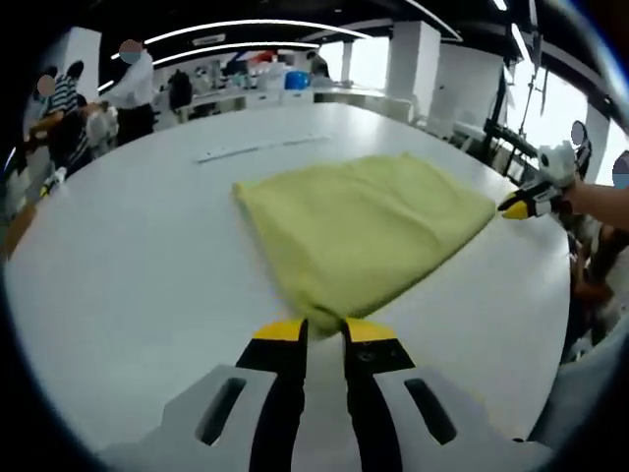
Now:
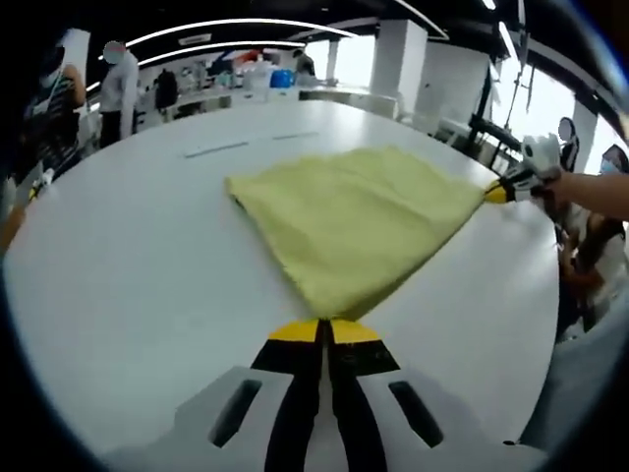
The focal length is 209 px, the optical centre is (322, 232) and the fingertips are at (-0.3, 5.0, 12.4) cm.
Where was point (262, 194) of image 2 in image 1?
[271, 201]
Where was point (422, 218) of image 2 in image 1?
[429, 229]
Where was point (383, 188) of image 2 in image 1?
[392, 197]
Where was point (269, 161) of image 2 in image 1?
[281, 168]
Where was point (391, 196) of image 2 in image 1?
[399, 205]
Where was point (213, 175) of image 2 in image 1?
[223, 181]
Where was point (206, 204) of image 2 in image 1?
[214, 210]
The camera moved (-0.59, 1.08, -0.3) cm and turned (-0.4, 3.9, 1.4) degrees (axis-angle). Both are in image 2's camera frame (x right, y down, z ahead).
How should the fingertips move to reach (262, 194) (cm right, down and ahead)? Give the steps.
Same point in image 1: (271, 201)
Lens distortion: small
Without the rotation = (271, 201) rotated by (0.4, -3.9, -1.4) degrees = (255, 200)
Disparity in x = 255 - 262 = -7 px, too small to triangulate
Depth by eye ≈ 21.6 cm
Right of the camera ≈ -6.5 cm
Down from the camera ≈ -4.1 cm
Offset = (right, down, depth) - fingertips = (-6.5, -4.1, 21.6) - (-0.3, 5.0, 12.4) = (-6.2, -9.1, 9.2) cm
Between the fingers? no
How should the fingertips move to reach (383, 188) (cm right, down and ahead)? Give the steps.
Same point in image 1: (392, 197)
Lens distortion: small
Without the rotation = (392, 197) rotated by (0.4, -3.9, -1.4) degrees = (376, 195)
Disparity in x = 376 - 383 = -7 px, too small to triangulate
Depth by eye ≈ 25.2 cm
Right of the camera ≈ 7.7 cm
Down from the camera ≈ -5.5 cm
Offset = (right, down, depth) - fingertips = (7.7, -5.5, 25.2) - (-0.3, 5.0, 12.4) = (8.0, -10.5, 12.8) cm
Between the fingers? no
